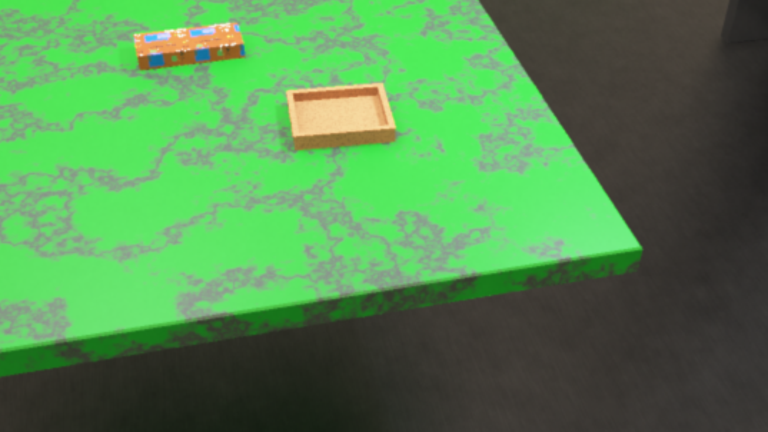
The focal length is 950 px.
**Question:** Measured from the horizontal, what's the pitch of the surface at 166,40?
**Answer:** About 0°

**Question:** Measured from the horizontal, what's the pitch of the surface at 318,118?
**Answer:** About 0°

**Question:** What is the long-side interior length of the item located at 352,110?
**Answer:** About 3.5 inches

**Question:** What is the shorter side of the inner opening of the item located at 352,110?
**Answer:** About 3.0 inches

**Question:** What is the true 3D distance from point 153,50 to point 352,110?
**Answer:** About 9.6 inches

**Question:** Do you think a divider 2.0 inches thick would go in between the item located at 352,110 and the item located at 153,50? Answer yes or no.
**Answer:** Yes

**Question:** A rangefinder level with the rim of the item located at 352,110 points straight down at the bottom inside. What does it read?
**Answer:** About 0.4 inches

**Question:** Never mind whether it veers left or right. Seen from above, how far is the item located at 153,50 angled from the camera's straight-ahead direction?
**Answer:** About 76°

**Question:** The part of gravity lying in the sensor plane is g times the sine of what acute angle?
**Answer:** About 52°

